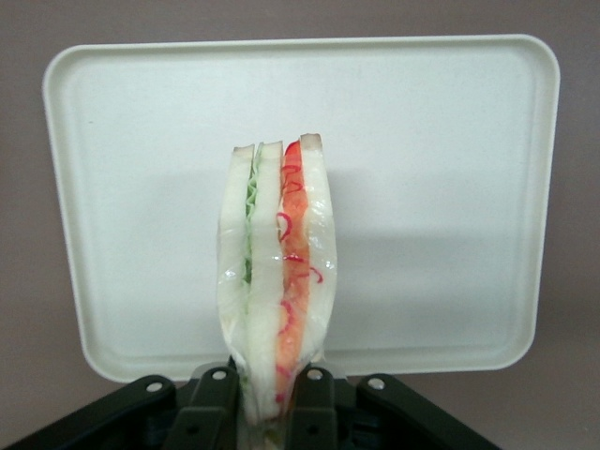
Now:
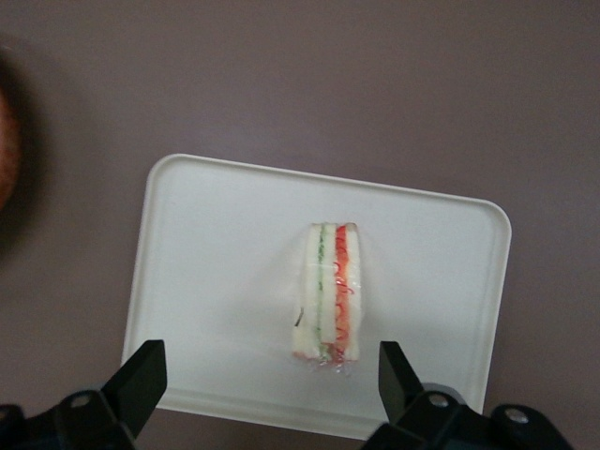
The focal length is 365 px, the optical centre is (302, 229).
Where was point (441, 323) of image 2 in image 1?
[473, 217]
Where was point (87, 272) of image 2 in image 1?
[5, 235]
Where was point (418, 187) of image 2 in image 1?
[422, 35]
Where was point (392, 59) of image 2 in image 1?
out of view
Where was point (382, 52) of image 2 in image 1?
out of view
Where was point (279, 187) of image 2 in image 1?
[229, 69]
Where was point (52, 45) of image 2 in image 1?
out of view
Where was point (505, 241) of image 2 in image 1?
[552, 89]
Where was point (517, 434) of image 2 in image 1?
on the gripper
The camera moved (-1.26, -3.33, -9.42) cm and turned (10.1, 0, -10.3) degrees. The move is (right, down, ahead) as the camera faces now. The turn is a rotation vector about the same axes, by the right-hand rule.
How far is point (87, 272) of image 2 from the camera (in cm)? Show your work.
Same point in image 1: (5, 235)
Lens distortion: small
Without the rotation = (5, 235) rotated by (-10.1, 0, 10.3) degrees = (1, 246)
Disparity in x = 1 − 87 = -86 px
Pixels from centre = 1 − 302 = -301 px
Depth = (focal length × move right − pixels from centre × move ahead) ÷ disparity = (365 × (-1.26) − (-301) × (-9.42)) ÷ (-86) = (-459.9 − 2835.42) ÷ (-86) = -3295.32 ÷ (-86) = 38.3 cm
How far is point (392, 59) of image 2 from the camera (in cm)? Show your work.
Same point in image 1: out of view, so can't triangulate
Depth by eye ≈ 38.1 cm
